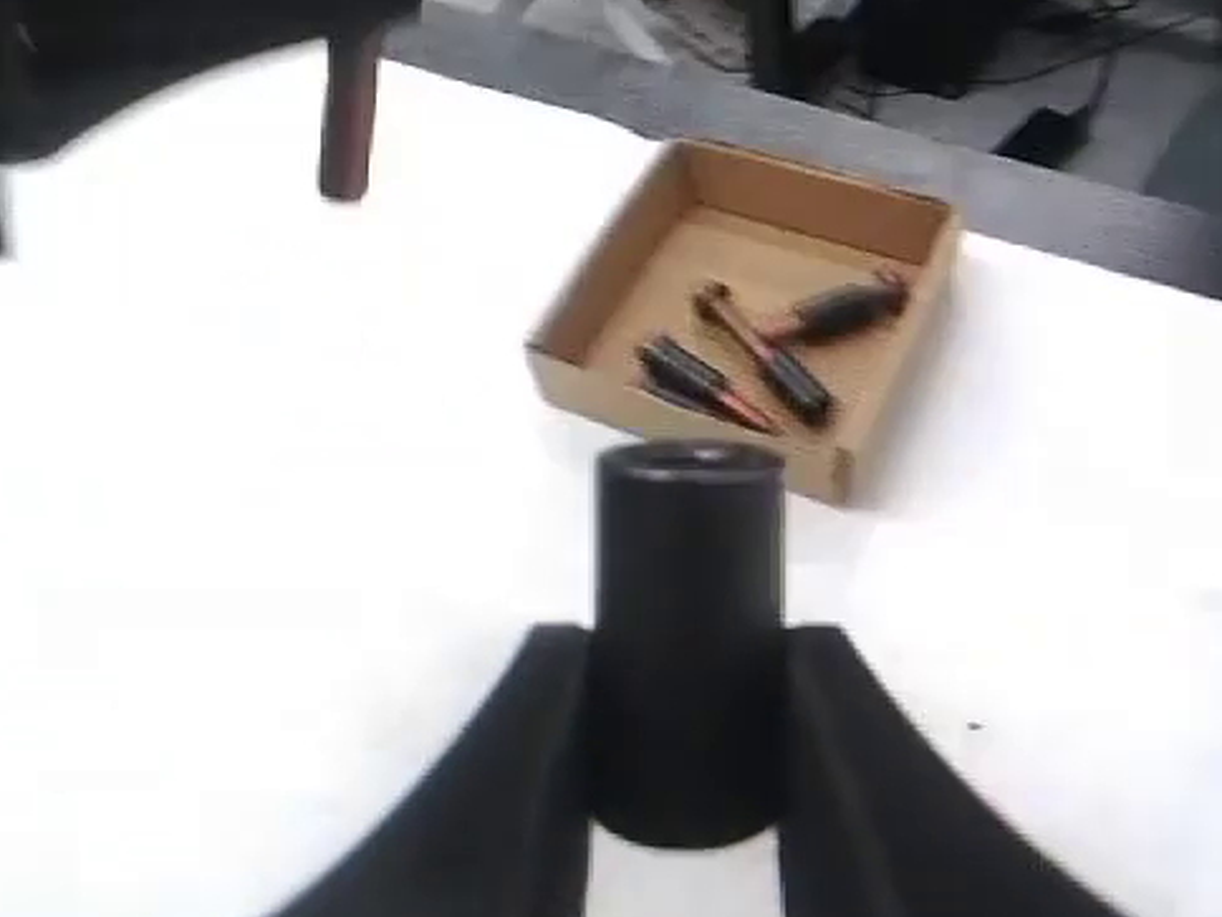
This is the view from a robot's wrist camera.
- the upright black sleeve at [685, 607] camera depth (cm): 10.9
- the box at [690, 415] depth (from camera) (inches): 20.4
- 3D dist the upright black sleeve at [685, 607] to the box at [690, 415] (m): 0.411
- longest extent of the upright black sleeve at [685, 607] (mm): 36
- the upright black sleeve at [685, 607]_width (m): 0.018
